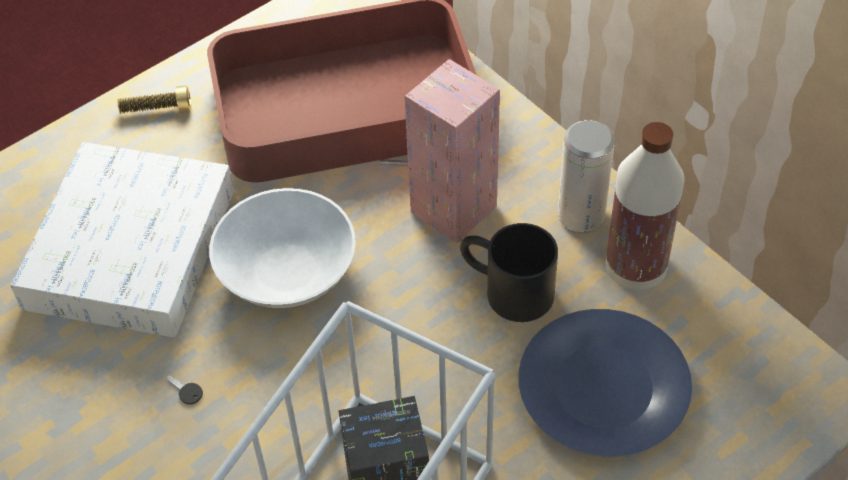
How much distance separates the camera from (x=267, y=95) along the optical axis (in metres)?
1.669

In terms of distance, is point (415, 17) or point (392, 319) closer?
point (392, 319)

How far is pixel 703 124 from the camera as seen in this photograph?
5.640ft

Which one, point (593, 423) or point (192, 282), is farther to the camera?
point (192, 282)

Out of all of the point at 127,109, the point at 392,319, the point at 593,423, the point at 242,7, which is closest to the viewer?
the point at 593,423

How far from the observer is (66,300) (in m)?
1.448

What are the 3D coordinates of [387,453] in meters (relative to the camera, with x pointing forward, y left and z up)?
(1.233, 0.033, -0.192)

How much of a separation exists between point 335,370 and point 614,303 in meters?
0.307

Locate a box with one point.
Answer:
(124, 239)

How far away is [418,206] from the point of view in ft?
5.031

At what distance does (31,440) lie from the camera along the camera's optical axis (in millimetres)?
1388

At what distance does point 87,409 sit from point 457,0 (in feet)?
3.010

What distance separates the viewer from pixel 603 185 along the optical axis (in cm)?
147.2

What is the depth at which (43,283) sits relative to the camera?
4.758ft

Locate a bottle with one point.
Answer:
(645, 211)

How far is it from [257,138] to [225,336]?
27.9 centimetres

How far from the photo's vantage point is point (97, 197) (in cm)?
152.1

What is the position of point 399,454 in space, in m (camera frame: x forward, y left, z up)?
(1.232, 0.022, -0.192)

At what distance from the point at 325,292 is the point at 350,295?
0.162 ft
